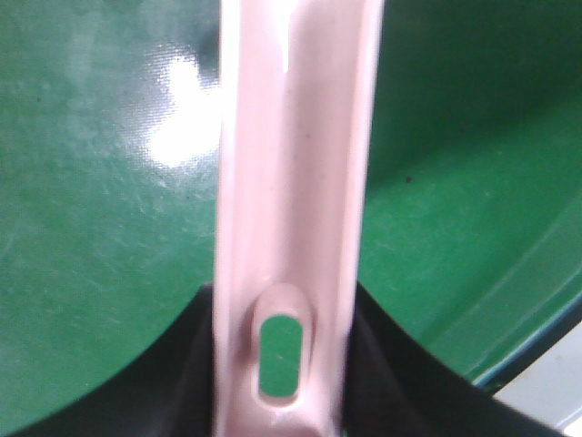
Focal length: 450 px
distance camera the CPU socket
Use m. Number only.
CPU socket not visible
Find the depth of point 416,271. Use m. Number only.
0.195
camera to the handle distance pls
Use m. Number only.
0.119
